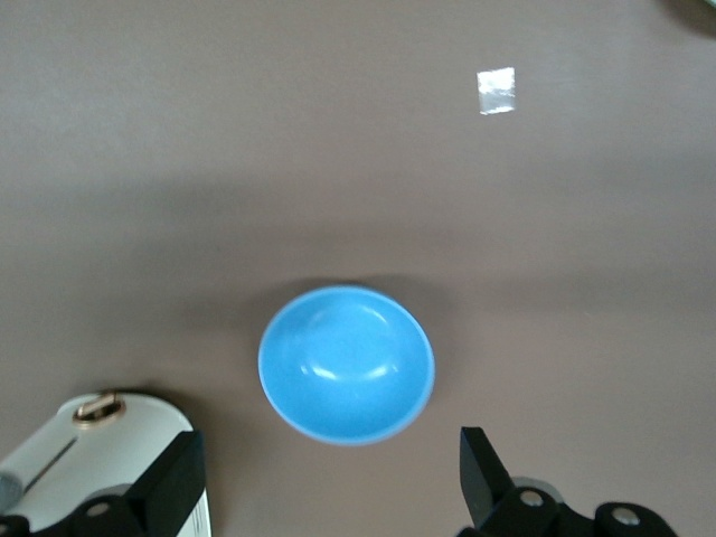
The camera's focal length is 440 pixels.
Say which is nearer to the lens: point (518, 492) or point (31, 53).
point (518, 492)
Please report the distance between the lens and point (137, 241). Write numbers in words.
three hundred sixty-five millimetres
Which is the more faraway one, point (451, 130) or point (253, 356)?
point (253, 356)
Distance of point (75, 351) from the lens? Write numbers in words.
four hundred millimetres
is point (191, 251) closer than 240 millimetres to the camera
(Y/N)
N
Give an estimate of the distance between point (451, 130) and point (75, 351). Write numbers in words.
three hundred eighty-seven millimetres
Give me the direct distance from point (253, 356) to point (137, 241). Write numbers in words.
one hundred forty-one millimetres
